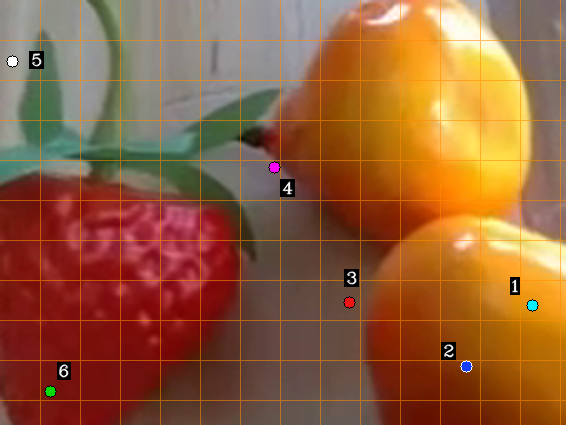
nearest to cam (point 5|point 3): point 3
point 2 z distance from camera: 8.4 centimetres
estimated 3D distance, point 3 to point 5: 6.6 centimetres
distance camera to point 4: 12.1 centimetres
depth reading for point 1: 8.4 centimetres
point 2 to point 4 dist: 4.5 centimetres
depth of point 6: 10.3 centimetres
